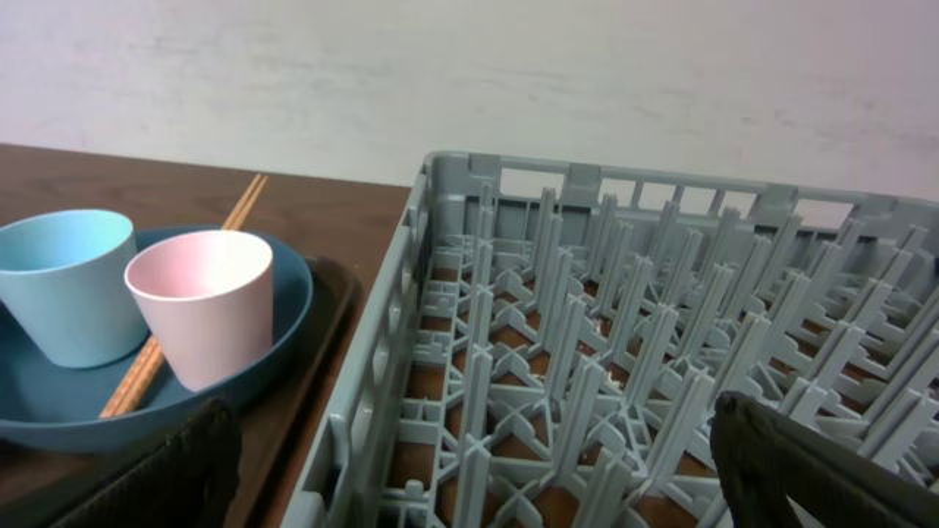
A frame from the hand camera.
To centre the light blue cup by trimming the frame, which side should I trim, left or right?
Right
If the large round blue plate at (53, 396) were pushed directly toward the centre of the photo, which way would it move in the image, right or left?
Right
